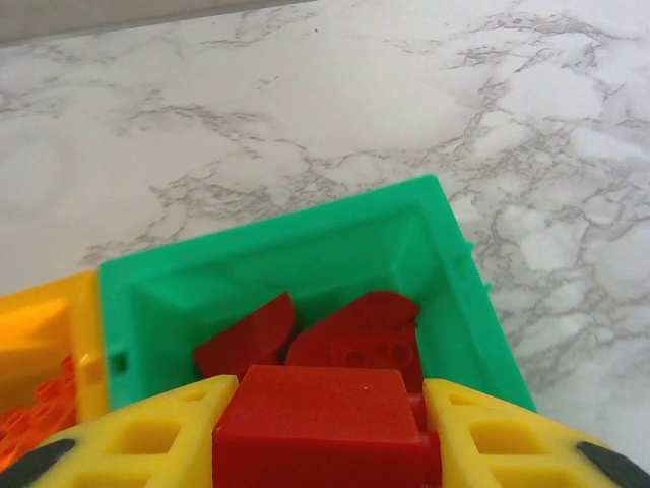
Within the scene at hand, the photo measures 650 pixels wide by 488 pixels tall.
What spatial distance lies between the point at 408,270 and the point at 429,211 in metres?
0.05

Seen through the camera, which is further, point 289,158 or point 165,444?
point 289,158

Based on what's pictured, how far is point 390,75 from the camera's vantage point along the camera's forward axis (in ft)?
0.82

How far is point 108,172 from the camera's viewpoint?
24.0 cm

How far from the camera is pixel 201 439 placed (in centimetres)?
6.7

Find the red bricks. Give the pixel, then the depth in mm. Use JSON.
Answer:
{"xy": [350, 341], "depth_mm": 144}

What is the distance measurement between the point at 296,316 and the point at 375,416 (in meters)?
0.11

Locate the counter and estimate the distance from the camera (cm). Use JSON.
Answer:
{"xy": [306, 122], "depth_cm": 24.2}

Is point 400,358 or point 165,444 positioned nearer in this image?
point 165,444

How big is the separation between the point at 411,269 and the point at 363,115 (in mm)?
116

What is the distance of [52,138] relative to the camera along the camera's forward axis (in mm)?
250

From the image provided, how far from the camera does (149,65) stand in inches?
10.43

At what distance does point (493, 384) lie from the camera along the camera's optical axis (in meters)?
0.12

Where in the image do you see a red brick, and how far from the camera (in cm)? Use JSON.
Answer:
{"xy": [317, 412], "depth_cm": 7.3}

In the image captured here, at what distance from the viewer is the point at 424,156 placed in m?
0.23

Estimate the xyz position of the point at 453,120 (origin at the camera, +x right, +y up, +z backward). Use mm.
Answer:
(76, 75, -236)

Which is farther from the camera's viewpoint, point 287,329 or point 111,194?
point 111,194

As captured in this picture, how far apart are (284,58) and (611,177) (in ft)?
0.68

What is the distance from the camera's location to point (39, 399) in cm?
16.5

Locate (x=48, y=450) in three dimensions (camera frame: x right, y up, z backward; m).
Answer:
(-0.042, -0.031, -0.061)
